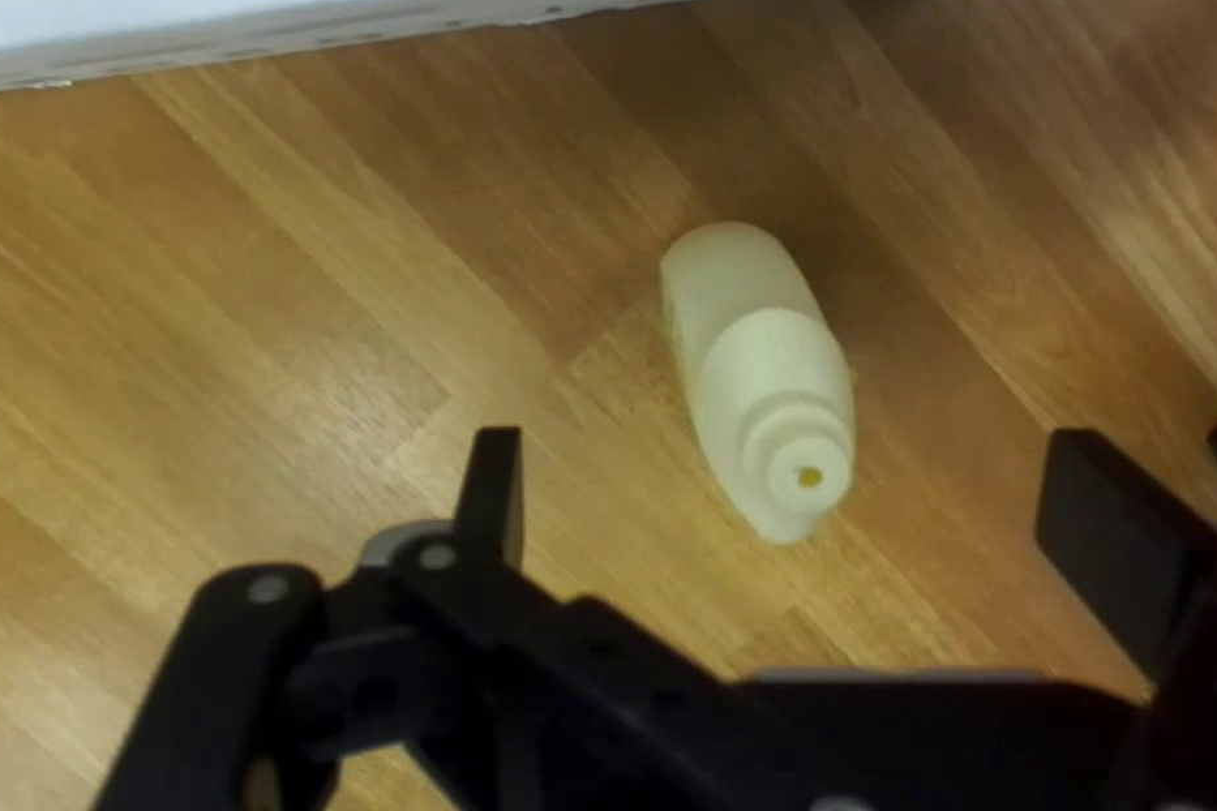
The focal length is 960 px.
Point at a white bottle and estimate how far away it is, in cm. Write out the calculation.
Position in the image: (758, 369)
Edge pixels: (686, 404), (845, 354)
Size in the image = √((845 − 686)² + (404 − 354)²) = 167 px
Real size ≈ 2.9 cm
Depth = focal length × real size ÷ size in the image = 960 × 2.9 ÷ 167 = 16.7 cm
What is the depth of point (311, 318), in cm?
23.3
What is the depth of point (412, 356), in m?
0.237
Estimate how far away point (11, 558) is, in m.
0.250
